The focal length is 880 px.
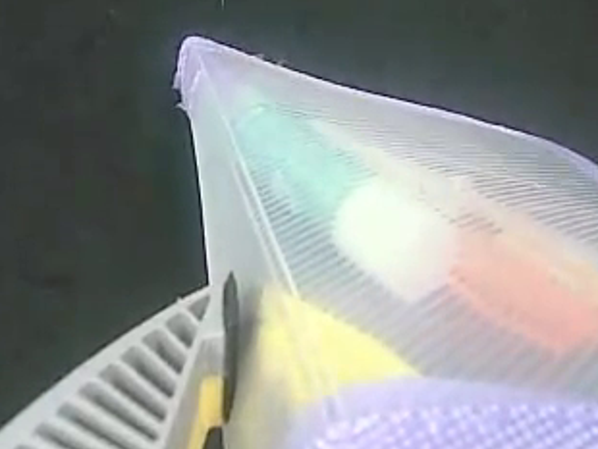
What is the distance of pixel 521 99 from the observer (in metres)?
0.299

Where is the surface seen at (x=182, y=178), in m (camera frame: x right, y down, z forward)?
(-0.038, -0.015, 0.290)

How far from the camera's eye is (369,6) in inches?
11.68

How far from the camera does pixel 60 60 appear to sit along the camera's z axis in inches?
11.35

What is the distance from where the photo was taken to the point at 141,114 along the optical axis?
290mm

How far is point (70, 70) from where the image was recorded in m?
0.288

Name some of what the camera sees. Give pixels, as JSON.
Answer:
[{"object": "clear mesh pouch", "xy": [546, 351]}]

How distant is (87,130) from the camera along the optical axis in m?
0.288

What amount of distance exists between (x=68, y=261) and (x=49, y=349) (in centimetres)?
2.8

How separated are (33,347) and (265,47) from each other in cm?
12.2

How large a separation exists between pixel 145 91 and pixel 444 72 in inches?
4.00

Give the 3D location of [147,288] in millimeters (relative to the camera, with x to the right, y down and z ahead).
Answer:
(-49, 20, 288)

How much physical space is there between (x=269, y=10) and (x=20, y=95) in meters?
0.086

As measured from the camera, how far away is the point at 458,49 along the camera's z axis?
0.298 m

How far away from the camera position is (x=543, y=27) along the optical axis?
0.301m
